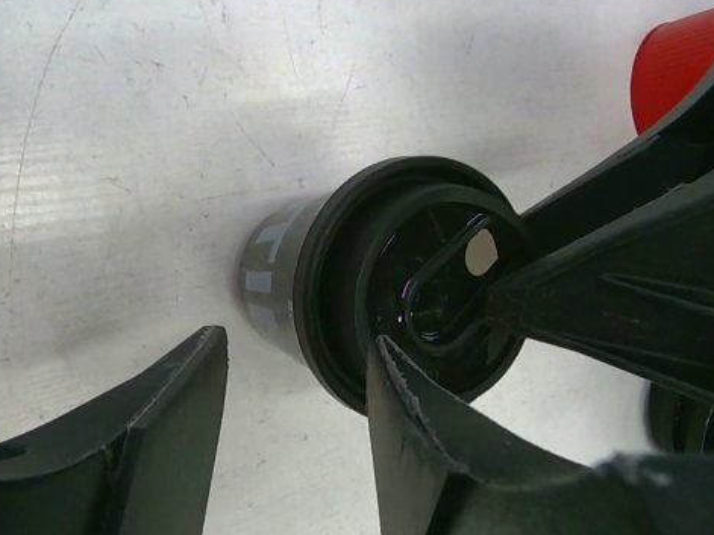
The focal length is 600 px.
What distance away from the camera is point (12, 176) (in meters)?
0.21

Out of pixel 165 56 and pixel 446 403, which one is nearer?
pixel 446 403

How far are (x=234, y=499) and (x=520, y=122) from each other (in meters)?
0.26

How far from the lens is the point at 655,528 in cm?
3.2

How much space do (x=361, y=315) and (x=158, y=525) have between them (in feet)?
0.31

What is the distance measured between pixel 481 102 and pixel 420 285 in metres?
0.20

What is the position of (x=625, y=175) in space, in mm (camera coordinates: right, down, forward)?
(94, -33, 217)

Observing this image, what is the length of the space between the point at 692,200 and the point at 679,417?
0.32 m

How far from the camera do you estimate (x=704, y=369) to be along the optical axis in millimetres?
166

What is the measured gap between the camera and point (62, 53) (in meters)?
0.22

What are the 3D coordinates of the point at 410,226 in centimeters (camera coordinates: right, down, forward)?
(1.5, -1.2, 17.9)

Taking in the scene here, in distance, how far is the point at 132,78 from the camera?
237mm

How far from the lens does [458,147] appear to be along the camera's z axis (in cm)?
33.4

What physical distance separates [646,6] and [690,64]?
2.52 inches

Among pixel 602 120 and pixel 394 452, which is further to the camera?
pixel 602 120

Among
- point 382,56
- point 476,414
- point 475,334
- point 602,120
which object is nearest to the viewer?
point 476,414

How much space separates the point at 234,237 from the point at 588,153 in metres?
0.25

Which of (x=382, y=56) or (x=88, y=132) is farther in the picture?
(x=382, y=56)

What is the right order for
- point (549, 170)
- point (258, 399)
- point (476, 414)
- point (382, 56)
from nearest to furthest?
point (476, 414), point (258, 399), point (382, 56), point (549, 170)

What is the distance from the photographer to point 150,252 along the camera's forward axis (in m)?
0.24

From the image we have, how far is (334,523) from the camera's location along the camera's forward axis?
0.975 ft

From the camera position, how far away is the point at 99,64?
0.753 feet

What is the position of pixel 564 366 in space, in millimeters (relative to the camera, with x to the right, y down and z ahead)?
(132, 63, 388)
